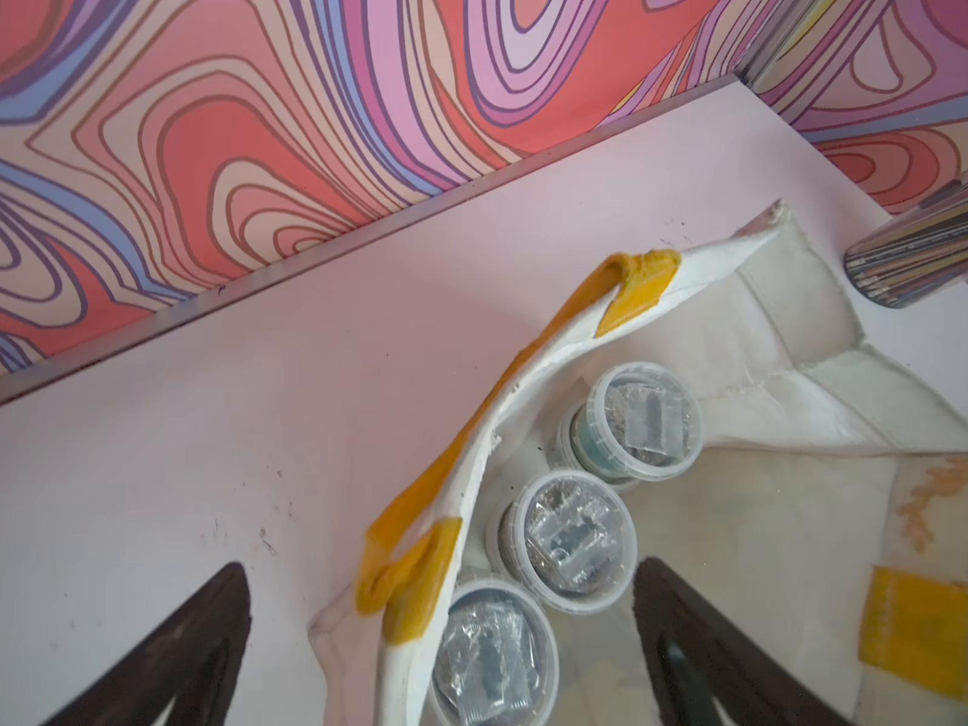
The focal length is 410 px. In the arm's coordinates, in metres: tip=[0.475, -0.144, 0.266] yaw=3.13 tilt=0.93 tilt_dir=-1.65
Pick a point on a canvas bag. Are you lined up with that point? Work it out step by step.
Canvas bag: at (809, 497)
Spot straight below the gripper: (425, 581)
Offset right in the picture ≈ 0.218 m
Offset up in the picture ≈ 0.036 m
Picture right, in the arm's axes = (cos(yaw), sin(yaw)) = (cos(3.13), sin(3.13)) = (-1.000, 0.012)
Picture up, in the arm's axes = (-sin(yaw), cos(yaw)) = (-0.012, -1.000)
Move = offset right · picture right + offset up · picture up = 0.218 · (-1.000, 0.012) + 0.036 · (-0.012, -1.000) = (-0.218, -0.033) m
Target = tip + move = (0.475, -0.144) + (-0.218, -0.033) = (0.257, -0.177) m
Length of the move = √((-0.218)² + (-0.033)²) = 0.220 m
Lined up (within 0.02 m)? 0.220 ≥ 0.02, so no
